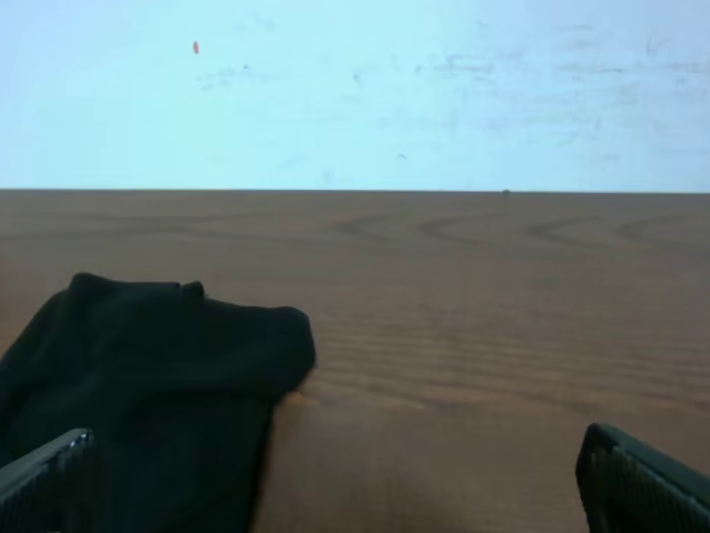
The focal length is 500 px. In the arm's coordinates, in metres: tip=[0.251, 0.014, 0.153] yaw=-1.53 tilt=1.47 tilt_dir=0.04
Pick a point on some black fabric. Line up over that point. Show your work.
Black fabric: at (146, 362)
Going straight down, the gripper lands: below the image
Offset right in the image ≈ -0.108 m
Offset up in the image ≈ 0.157 m
Image right, in the arm's axes = (cos(yaw), sin(yaw)) = (cos(-1.53), sin(-1.53)) = (0.041, -0.999)
Image up, in the arm's axes = (-sin(yaw), cos(yaw)) = (0.999, 0.041)
Move = offset right × image right + offset up × image up = -0.108 × (0.041, -0.999) + 0.157 × (0.999, 0.041) = (0.152, 0.114) m
New position = tip + move = (0.251, 0.014) + (0.152, 0.114) = (0.403, 0.128) m
Distance to move = √(0.152² + 0.114²) = 0.190 m
Already lined up (within 0.02 m)? 0.190 ≥ 0.02, so no
